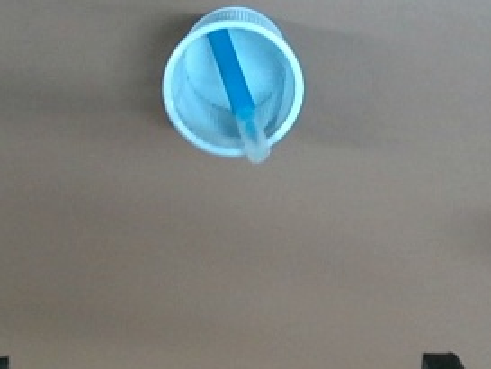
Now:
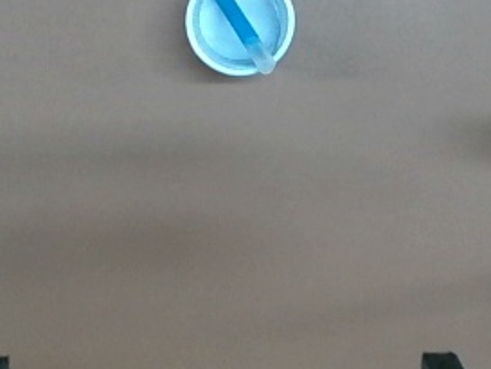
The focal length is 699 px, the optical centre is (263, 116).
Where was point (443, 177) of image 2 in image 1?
[449, 273]
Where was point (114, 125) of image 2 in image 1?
[67, 162]
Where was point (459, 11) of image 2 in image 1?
out of view
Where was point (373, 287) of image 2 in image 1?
out of view
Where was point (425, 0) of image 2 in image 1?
[466, 69]
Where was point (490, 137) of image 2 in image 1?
out of view
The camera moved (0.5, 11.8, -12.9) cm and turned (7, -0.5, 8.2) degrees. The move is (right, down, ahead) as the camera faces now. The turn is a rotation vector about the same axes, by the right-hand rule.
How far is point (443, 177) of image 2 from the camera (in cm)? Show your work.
Same point in image 1: (449, 273)
Lens distortion: small
With the camera's turn undone = (449, 273) rotated by (-7, 0.5, -8.2) degrees = (489, 336)
Parallax in y = 336 - 177 = 159 px
Pixels from centre = 336 - 116 = 220 px
Depth = (focal length · move down - pixels from centre · move ahead) / parallax = (699 · 11.8 - 220 · (-12.9)) / 159 = (8248.2 - (-2838)) / 159 = 11086.2 / 159 = 69.7 cm
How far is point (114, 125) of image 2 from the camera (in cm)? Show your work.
Same point in image 1: (67, 162)
Lens distortion: small
With the camera's turn undone = (67, 162) rotated by (-7, 0.5, -8.2) degrees = (85, 276)
Parallax in y = 276 - 125 = 151 px
Pixels from centre = 276 - 116 = 160 px
Depth = (focal length · move down - pixels from centre · move ahead) / parallax = (699 · 11.8 - 160 · (-12.9)) / 151 = (8248.2 - (-2064)) / 151 = 10312.2 / 151 = 68.3 cm
